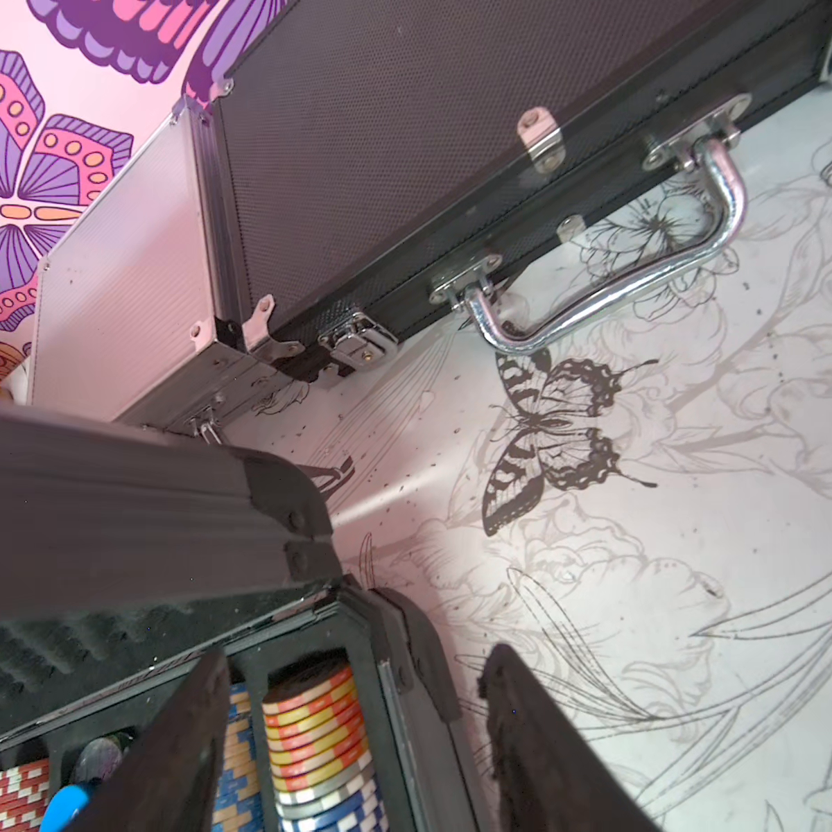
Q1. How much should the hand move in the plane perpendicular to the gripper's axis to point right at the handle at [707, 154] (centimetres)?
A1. right: 12.6 and up: 8.9

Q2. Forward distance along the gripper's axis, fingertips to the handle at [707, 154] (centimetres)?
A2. 12.8

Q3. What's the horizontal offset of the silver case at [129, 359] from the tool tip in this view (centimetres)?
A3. left: 14.2

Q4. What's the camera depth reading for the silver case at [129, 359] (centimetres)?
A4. 28.9

